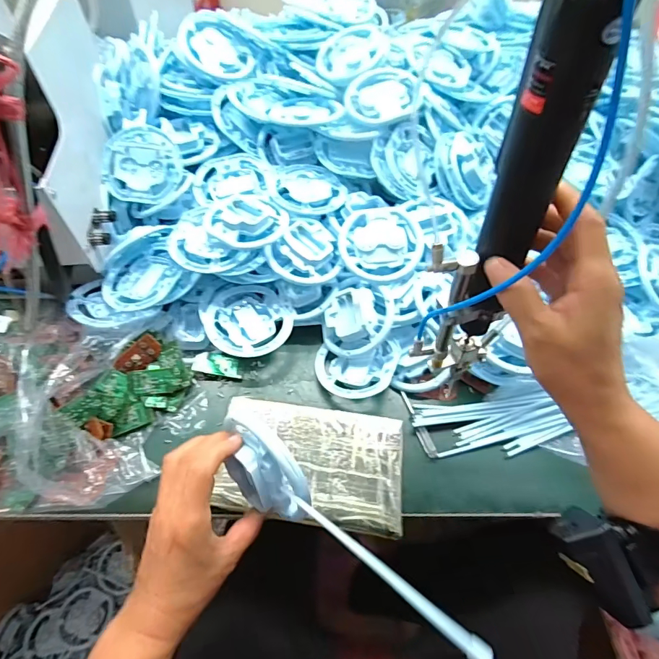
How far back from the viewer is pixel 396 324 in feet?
1.63

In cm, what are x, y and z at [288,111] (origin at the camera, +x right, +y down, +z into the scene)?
(-5.7, -30.2, 56.8)

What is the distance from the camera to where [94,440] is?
0.44m

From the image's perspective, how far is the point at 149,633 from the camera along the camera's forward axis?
279 millimetres

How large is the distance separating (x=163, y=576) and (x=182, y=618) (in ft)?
0.11

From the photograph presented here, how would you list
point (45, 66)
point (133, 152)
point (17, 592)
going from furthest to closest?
point (17, 592)
point (133, 152)
point (45, 66)

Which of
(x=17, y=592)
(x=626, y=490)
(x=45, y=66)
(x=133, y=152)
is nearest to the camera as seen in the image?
(x=626, y=490)

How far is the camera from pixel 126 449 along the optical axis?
0.46 meters

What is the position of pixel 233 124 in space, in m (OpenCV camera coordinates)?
(-0.139, -0.295, 0.590)

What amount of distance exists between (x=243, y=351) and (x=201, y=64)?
0.42 m

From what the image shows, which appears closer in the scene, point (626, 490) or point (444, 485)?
point (626, 490)

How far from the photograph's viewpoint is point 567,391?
0.838 ft

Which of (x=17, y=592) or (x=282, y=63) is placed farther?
(x=17, y=592)

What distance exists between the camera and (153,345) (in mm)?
497

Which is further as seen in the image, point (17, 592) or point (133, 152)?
point (17, 592)

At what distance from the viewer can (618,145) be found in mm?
612

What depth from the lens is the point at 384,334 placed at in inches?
19.61

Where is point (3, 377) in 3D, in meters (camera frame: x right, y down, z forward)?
(-0.341, 0.050, 0.429)

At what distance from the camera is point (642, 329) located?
1.720 ft

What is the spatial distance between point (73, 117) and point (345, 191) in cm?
34.1

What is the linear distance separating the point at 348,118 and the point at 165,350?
39.6 centimetres

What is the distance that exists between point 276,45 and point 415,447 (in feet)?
2.06

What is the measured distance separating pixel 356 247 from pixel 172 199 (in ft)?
0.86
